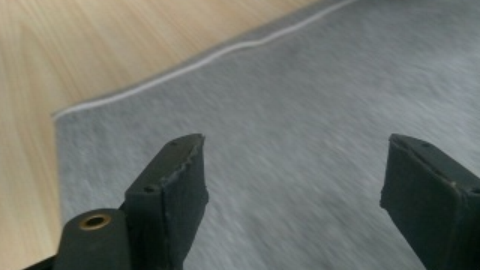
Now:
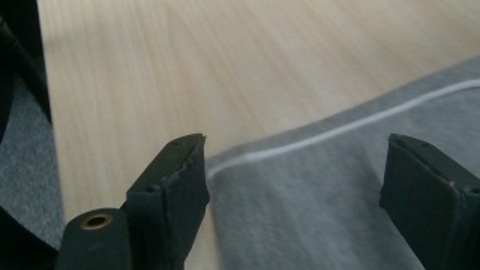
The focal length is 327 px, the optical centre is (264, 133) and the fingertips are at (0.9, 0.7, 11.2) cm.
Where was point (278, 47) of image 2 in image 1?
[105, 44]
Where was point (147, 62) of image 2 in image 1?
[1, 67]
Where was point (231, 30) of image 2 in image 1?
[71, 36]
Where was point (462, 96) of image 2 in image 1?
[237, 55]
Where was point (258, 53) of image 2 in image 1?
[90, 50]
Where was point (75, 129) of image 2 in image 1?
out of view
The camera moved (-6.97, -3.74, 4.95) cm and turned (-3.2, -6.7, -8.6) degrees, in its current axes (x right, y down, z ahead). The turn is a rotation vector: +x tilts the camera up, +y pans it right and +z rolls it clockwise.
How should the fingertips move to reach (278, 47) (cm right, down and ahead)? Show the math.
In image 1: (105, 44)
Lens distortion: small
Without the rotation = (105, 44) rotated by (3.2, 6.7, 8.6) degrees = (163, 9)
Parallax in x = 163 - 278 = -115 px
Pixels from centre = 163 - 264 = -101 px
Depth = (focal length * move right - pixels from centre * move ahead) / parallax = (327 * (-6.97) - (-101) * 4.95) / (-115) = (-2279.19 - (-499.95)) / (-115) = -1779.24 / (-115) = 15.5 cm
Right of the camera = (x - centre x) * depth / focal length = (278 - 264) * 15.5 / 327 = 0.7 cm
Down from the camera = (y - centre y) * depth / focal length = (47 - 133) * 15.5 / 327 = -4.1 cm
Offset = (right, down, depth) - fingertips = (0.7, -4.1, 15.5) - (0.9, 0.7, 11.2) = (-0.2, -4.8, 4.3) cm
Between the fingers? no
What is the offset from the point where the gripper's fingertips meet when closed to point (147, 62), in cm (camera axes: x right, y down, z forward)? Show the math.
In image 1: (1, 67)
Lens distortion: small
Without the rotation = (1, 67) rotated by (3.2, 6.7, 8.6) degrees = (68, 20)
Parallax in x = 68 - 147 = -79 px
Pixels from centre = 68 - 264 = -196 px
Depth = (focal length * move right - pixels from centre * move ahead) / parallax = (327 * (-6.97) - (-196) * 4.95) / (-79) = (-2279.19 - (-970.2)) / (-79) = -1308.99 / (-79) = 16.6 cm
Right of the camera = (x - centre x) * depth / focal length = (147 - 264) * 16.6 / 327 = -5.9 cm
Down from the camera = (y - centre y) * depth / focal length = (62 - 133) * 16.6 / 327 = -3.6 cm
Offset = (right, down, depth) - fingertips = (-5.9, -3.6, 16.6) - (0.9, 0.7, 11.2) = (-6.8, -4.3, 5.4) cm
Between the fingers? no
